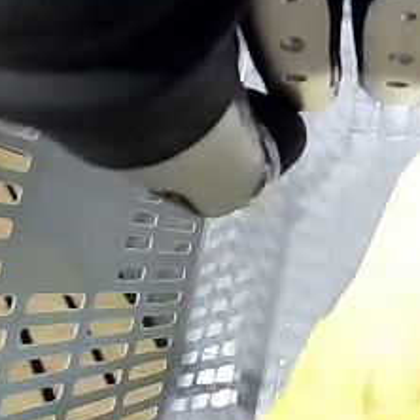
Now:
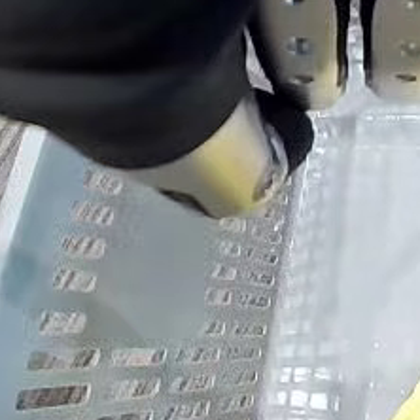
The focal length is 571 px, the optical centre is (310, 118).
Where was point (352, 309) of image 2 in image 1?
hidden
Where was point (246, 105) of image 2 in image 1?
on the gripper
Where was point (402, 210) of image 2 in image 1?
hidden
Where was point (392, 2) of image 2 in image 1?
on the gripper
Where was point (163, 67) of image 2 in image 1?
on the gripper
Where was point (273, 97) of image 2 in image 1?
on the gripper
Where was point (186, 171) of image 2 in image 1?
on the gripper
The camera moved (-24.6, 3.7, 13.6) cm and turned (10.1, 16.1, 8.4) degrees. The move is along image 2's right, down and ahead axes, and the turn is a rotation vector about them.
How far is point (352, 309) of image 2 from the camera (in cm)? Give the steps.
Match in image 1: hidden, so can't triangulate
Estimated depth ~ 34.2 cm
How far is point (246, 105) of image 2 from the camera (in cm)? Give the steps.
Match in image 1: it moves with the camera, so can't triangulate
Estimated depth ~ 8.8 cm
